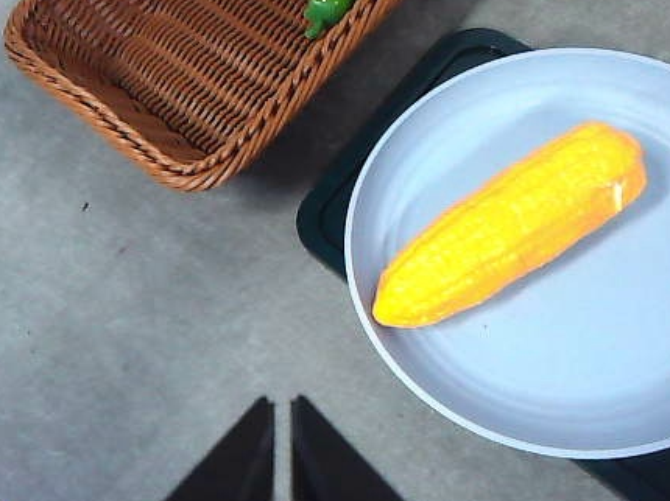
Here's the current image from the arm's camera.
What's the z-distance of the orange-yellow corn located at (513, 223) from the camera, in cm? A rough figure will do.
roughly 30 cm

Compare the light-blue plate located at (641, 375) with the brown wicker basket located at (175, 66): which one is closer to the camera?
the light-blue plate

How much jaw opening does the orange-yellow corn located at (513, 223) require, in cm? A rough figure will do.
roughly 4 cm

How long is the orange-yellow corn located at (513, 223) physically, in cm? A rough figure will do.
roughly 14 cm

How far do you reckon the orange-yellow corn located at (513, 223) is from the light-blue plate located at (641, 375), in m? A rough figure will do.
roughly 0.09 m

